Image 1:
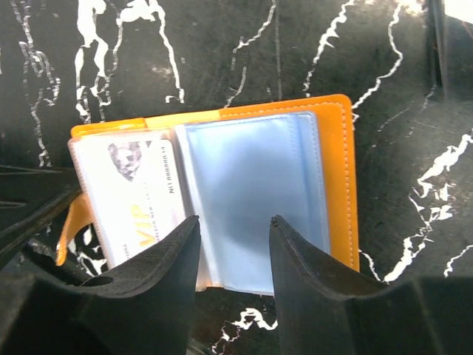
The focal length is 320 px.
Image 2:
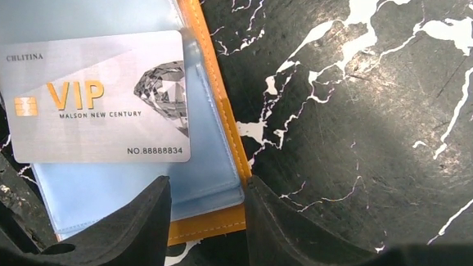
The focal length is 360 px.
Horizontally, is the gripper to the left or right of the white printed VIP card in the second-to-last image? Right.
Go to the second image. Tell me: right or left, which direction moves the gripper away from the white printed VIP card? Right.
